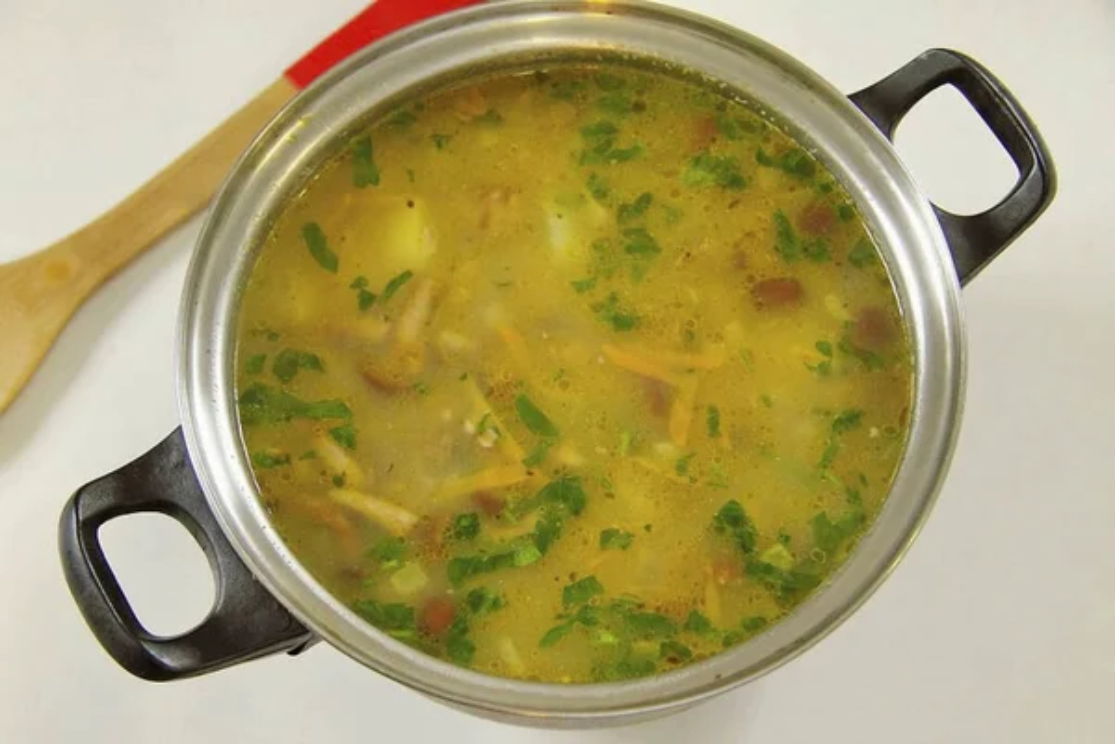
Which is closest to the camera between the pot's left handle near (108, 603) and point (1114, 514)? the pot's left handle near (108, 603)
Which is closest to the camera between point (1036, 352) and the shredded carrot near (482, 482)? the shredded carrot near (482, 482)
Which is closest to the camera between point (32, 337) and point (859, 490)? point (859, 490)
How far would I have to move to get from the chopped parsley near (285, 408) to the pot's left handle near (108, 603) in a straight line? around 7.9 centimeters
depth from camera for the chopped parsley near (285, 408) around 56.7 centimeters
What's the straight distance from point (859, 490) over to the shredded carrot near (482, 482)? around 11.5 centimeters
